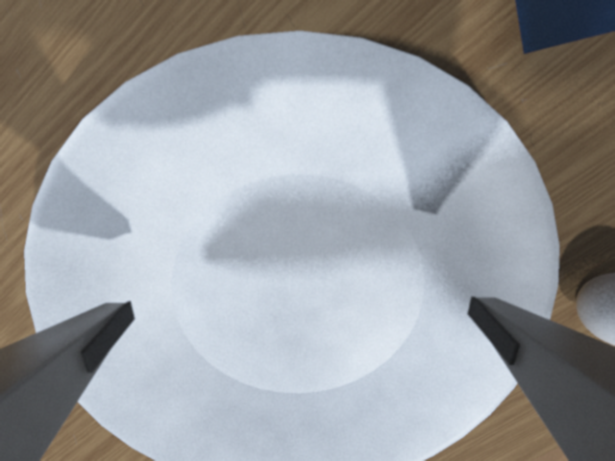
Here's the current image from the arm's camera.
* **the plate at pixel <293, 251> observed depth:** 117 mm.
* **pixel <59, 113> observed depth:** 101 mm.
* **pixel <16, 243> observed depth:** 116 mm.
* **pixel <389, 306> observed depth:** 127 mm.
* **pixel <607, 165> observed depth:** 114 mm.
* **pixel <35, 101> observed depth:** 100 mm.
